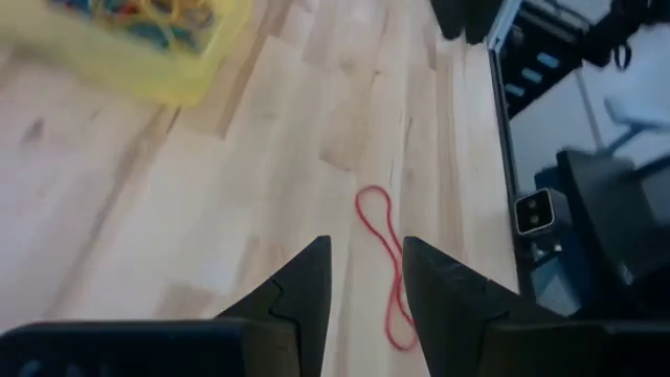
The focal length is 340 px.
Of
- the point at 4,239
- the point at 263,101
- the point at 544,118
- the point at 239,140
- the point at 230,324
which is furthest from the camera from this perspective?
the point at 544,118

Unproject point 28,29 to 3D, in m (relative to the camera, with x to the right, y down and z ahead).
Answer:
(-0.231, -0.121, 0.251)

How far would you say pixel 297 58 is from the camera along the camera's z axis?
14.94 inches

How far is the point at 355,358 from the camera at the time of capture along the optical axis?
259mm

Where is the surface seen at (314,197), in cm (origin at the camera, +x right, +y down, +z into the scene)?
(-2.1, 0.5, 30.8)

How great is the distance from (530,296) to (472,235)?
8.3cm

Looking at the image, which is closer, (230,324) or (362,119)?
(230,324)

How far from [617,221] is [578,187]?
0.163m

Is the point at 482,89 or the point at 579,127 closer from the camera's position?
the point at 482,89

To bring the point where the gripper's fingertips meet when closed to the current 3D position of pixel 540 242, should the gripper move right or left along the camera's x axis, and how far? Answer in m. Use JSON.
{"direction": "right", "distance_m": 0.198}

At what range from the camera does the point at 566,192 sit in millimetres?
1114

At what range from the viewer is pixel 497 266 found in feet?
1.141

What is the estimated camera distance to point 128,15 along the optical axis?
0.966ft

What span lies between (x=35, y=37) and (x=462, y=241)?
407 millimetres

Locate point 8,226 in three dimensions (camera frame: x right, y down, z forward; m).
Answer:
(-0.215, 0.023, 0.219)

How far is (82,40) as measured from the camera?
0.806ft

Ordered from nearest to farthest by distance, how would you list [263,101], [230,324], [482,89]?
1. [230,324]
2. [263,101]
3. [482,89]

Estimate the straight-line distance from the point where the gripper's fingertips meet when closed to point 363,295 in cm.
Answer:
18.7

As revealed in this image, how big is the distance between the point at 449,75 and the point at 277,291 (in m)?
0.469

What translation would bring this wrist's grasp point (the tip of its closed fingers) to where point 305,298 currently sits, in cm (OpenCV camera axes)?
(-1.6, 0.2, -4.4)

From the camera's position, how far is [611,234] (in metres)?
1.035

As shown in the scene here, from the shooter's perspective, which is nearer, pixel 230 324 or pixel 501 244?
pixel 230 324

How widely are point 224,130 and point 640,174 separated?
1.521 metres

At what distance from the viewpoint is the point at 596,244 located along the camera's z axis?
1.006m

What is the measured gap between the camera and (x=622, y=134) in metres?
1.147

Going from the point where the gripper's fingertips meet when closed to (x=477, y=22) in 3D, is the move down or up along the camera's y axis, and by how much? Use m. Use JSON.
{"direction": "up", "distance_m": 0.128}

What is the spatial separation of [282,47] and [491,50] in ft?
1.166
